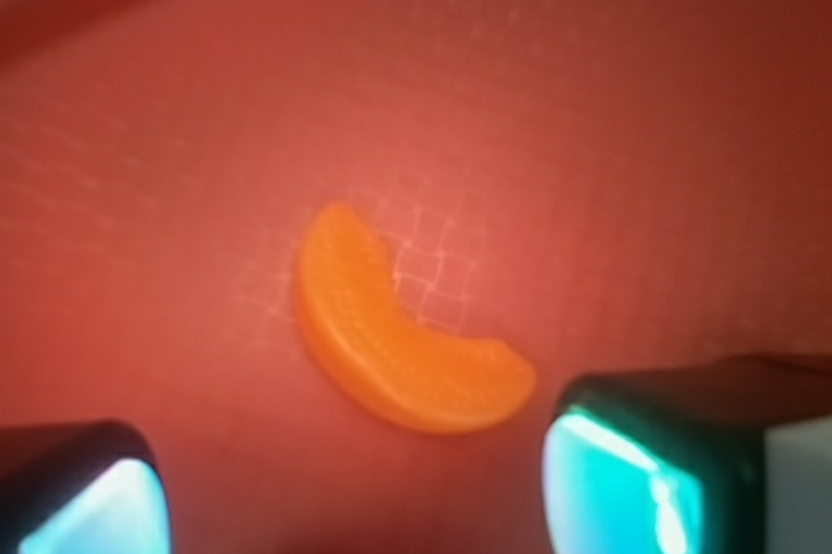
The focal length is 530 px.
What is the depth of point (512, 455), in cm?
11.8
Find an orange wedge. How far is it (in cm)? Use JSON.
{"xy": [395, 332], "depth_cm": 10.8}
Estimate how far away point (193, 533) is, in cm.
11.2
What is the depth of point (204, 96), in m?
0.130
